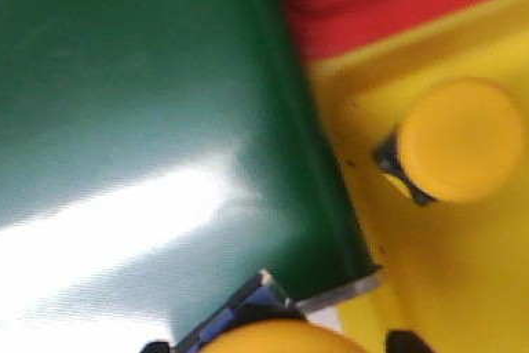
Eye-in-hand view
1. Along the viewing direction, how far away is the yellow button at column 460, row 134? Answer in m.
0.193 meters
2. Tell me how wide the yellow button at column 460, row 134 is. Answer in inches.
1.4 inches
